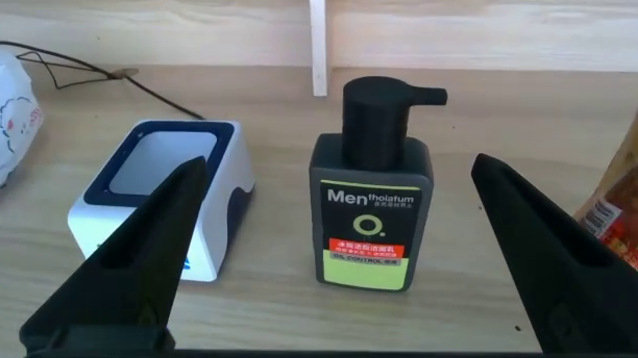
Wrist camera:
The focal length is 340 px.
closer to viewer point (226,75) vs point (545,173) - Point (545,173).
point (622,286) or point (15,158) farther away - Point (15,158).
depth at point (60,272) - 0.240 meters.
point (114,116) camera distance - 0.424 meters.
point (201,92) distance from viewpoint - 0.463 meters.
